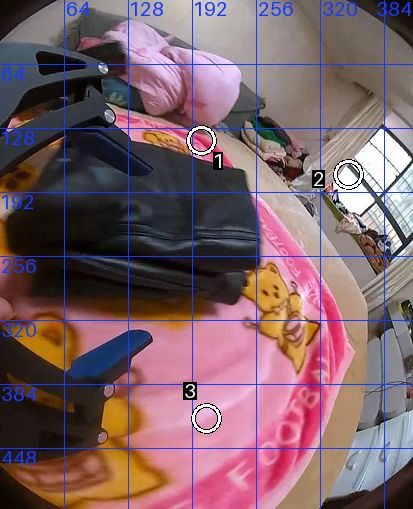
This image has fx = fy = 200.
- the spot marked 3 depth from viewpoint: 13.5cm
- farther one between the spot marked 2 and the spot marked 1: the spot marked 2
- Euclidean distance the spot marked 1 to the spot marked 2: 301.9cm
